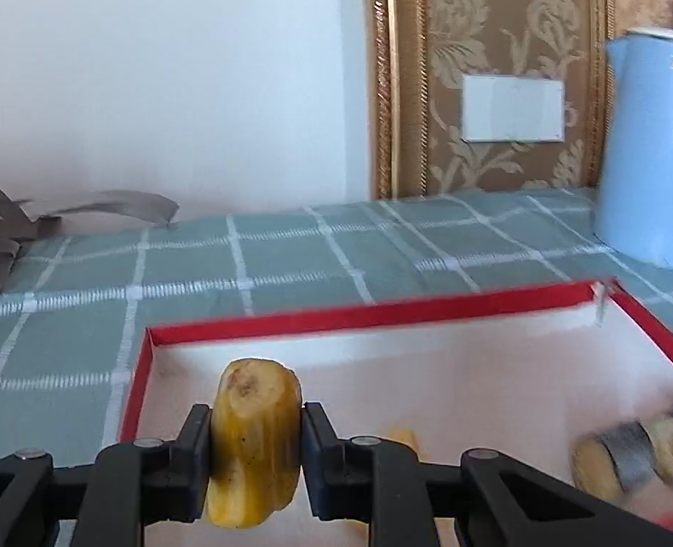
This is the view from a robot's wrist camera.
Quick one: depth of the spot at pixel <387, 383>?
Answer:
307 millimeters
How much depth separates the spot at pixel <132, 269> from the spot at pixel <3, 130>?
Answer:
153 millimeters
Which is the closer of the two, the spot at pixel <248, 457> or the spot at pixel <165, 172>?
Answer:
the spot at pixel <248, 457>
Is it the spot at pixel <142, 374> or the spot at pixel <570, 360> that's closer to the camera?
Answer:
the spot at pixel <142, 374>
